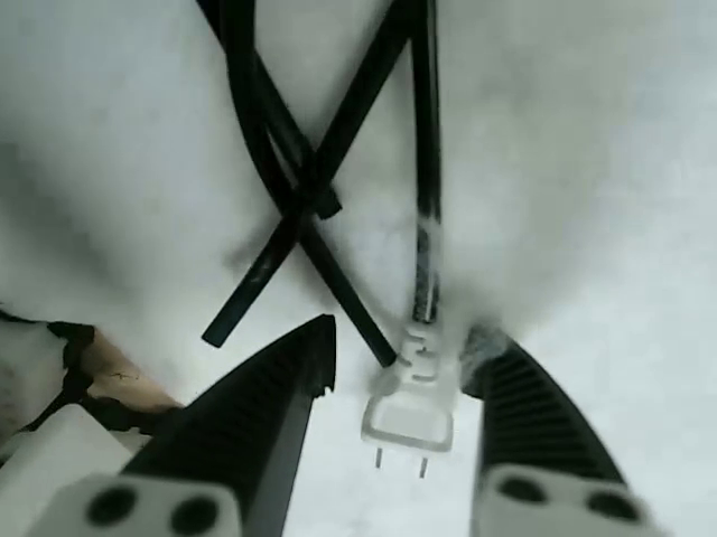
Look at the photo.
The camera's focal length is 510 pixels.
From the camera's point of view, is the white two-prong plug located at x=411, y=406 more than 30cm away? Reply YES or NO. NO
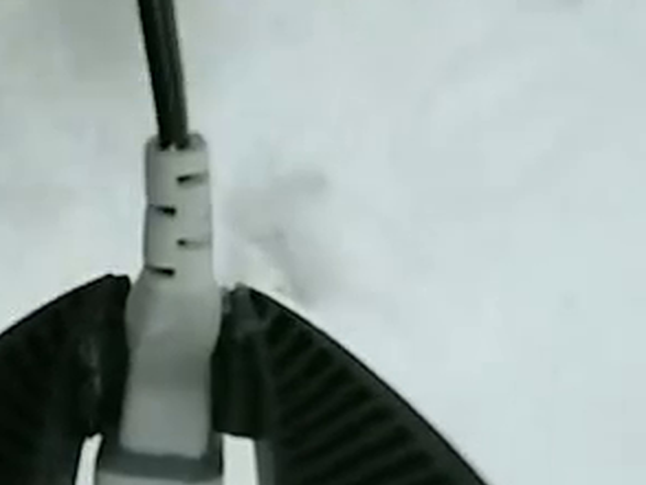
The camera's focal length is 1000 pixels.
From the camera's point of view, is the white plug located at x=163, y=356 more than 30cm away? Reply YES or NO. NO
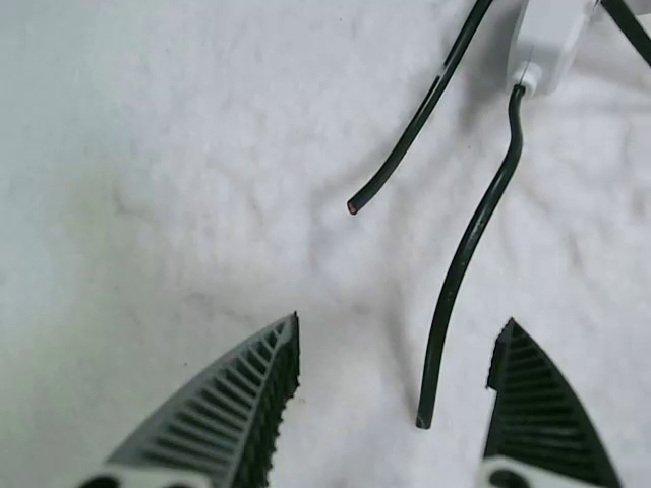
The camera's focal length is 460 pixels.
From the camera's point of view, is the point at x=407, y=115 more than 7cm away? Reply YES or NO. YES
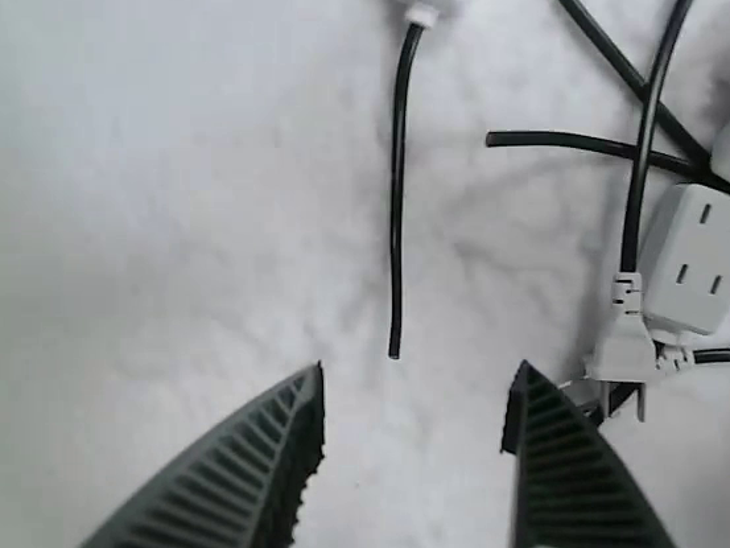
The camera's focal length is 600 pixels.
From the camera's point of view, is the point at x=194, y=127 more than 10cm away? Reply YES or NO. YES
